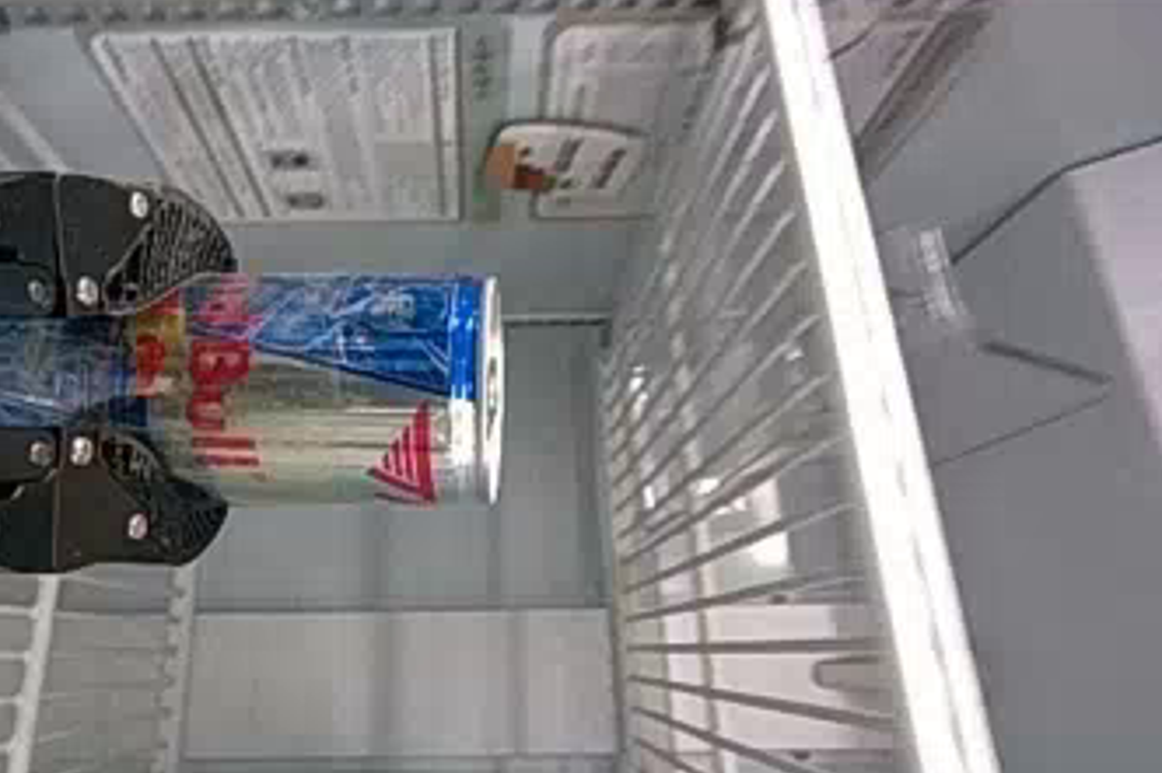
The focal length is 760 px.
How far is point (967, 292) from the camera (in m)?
0.441
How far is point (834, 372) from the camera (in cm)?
17.9
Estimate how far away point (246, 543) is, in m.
0.513
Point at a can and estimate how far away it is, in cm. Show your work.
Location: (306, 383)
Edges: (190, 285), (190, 477)
Size in pixels = 477 - 285 = 192 px
Actual size ≈ 4.4 cm
Depth = focal length * actual size / size in pixels = 760 * 4.4 / 192 = 17.4 cm
